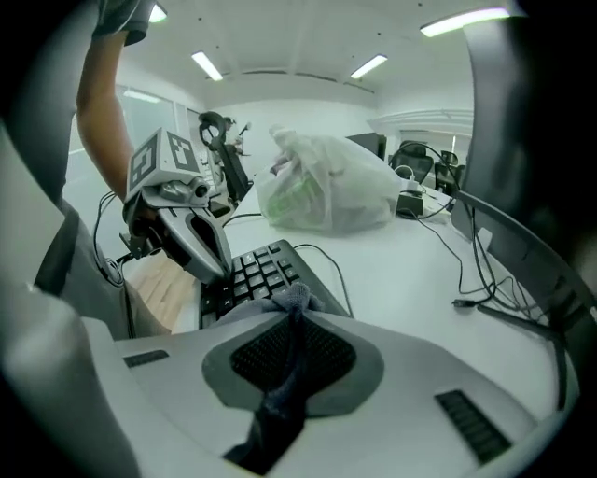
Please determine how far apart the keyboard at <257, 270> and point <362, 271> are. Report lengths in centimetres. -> approx. 14.4 cm
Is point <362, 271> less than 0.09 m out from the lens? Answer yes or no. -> no
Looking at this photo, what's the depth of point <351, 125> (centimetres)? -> approx. 324.7 cm
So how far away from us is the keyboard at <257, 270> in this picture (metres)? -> approx. 0.166 m
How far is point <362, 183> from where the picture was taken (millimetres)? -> approx. 223 mm
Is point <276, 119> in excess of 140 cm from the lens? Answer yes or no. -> yes
